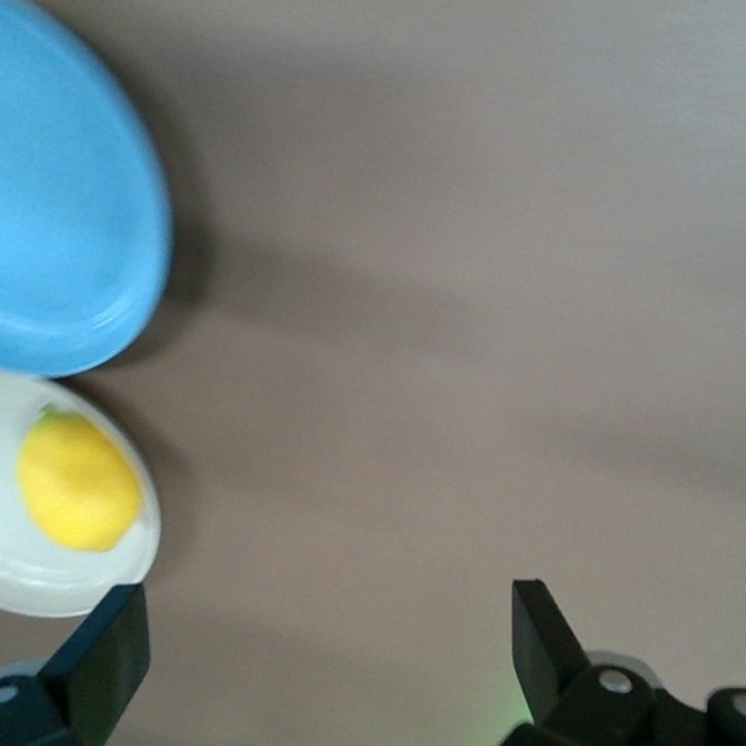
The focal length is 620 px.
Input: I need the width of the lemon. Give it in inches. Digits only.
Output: 3.1
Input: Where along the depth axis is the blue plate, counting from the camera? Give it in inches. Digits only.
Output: 12.8
